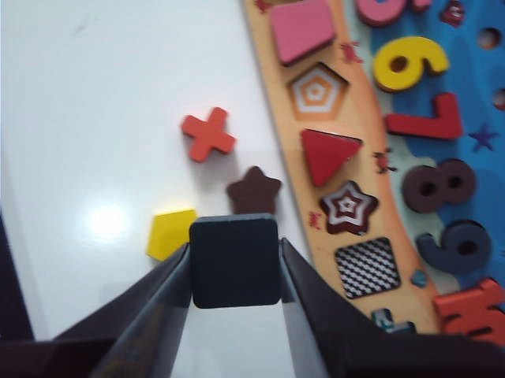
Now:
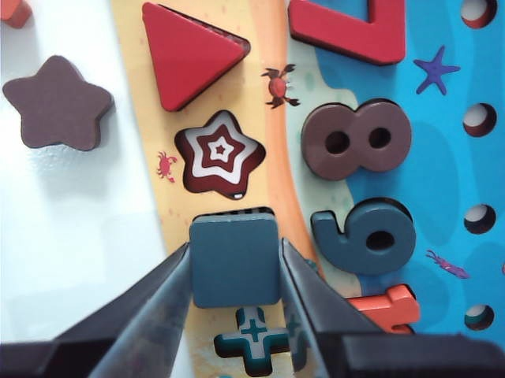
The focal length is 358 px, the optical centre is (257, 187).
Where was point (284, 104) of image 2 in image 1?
[387, 171]
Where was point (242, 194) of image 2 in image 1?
[365, 231]
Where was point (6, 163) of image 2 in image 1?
hidden
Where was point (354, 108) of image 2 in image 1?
[434, 167]
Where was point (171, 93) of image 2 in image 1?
[318, 176]
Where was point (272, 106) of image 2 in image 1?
[380, 173]
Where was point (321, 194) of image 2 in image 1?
[420, 224]
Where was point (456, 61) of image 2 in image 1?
[495, 130]
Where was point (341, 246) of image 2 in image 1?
[440, 256]
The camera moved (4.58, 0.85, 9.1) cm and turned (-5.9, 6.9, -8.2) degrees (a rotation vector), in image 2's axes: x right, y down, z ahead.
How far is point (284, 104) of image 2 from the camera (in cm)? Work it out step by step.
In image 1: (387, 171)
Lens distortion: small
With the camera's turn undone = (387, 171) rotated by (5.9, -6.9, 8.2) degrees = (344, 150)
Disparity in x = 344 − 284 = 60 px
Pixels from centre = 344 − 257 = 87 px
Depth = (focal length × move right − pixels from centre × move ahead) / disparity = (358 × 4.58 − 87 × 9.1) / 60 = (1639.64 − 791.7) / 60 = 847.94 / 60 = 14.1 cm
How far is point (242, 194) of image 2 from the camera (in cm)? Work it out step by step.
In image 1: (365, 231)
Lens distortion: small
With the camera's turn undone = (365, 231) rotated by (5.9, -6.9, 8.2) degrees = (314, 205)
Disparity in x = 314 − 242 = 72 px
Pixels from centre = 314 − 257 = 57 px
Depth = (focal length × move right − pixels from centre × move ahead) / disparity = (358 × 4.58 − 57 × 9.1) / 72 = (1639.64 − 518.7) / 72 = 1120.94 / 72 = 15.6 cm
